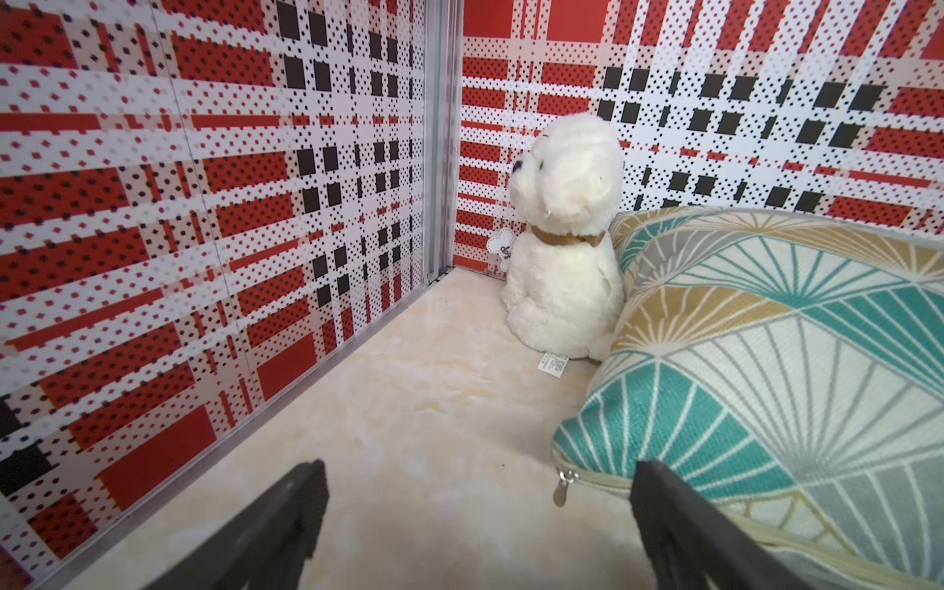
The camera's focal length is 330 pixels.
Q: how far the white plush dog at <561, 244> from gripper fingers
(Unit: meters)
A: 0.271 meters
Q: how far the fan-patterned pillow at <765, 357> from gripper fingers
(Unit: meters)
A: 0.151 meters
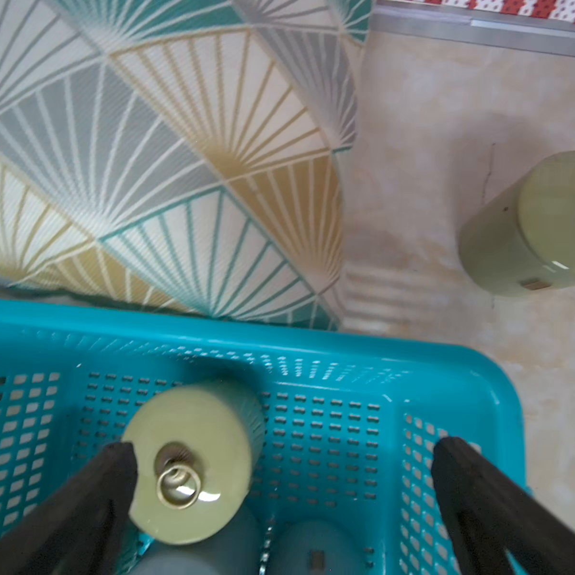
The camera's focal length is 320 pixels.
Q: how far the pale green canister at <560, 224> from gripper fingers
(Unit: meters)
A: 0.222 meters
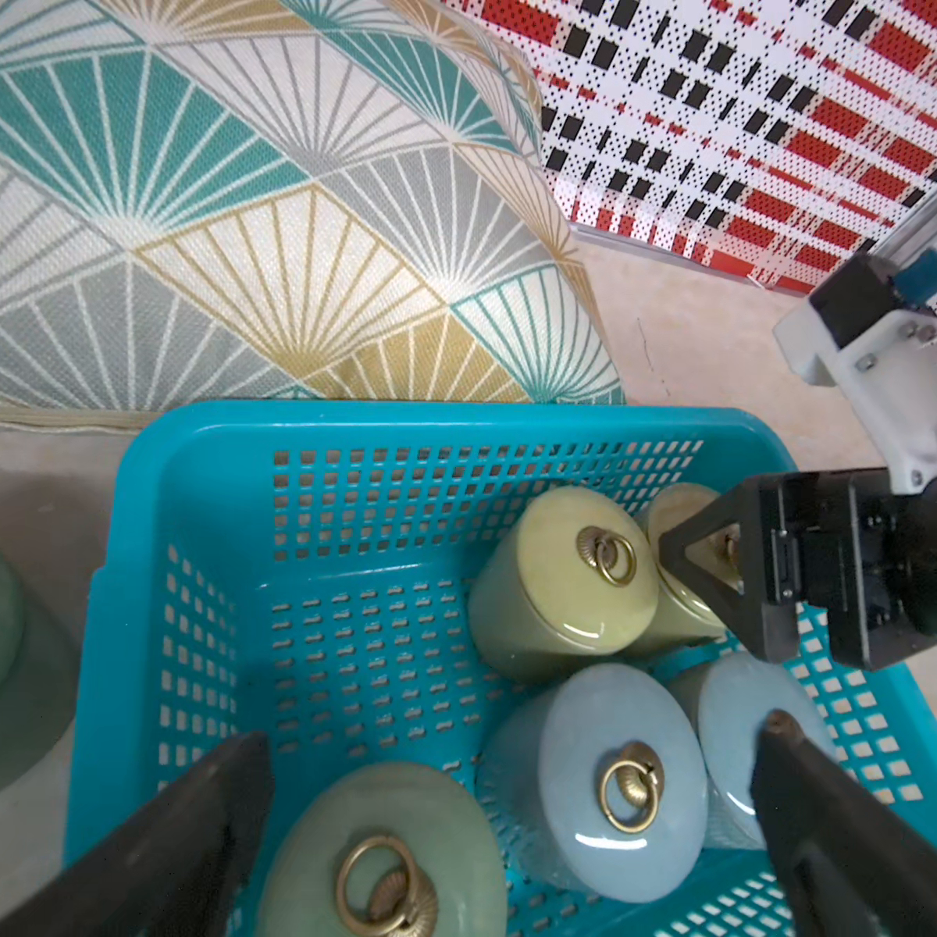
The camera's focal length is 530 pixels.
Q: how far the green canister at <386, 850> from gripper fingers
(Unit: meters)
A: 0.104 meters
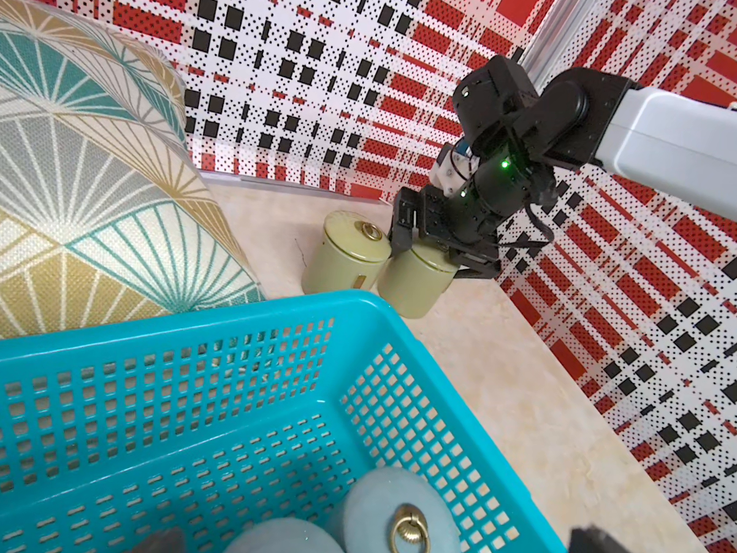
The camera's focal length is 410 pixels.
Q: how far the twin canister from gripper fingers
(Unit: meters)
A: 0.158 meters
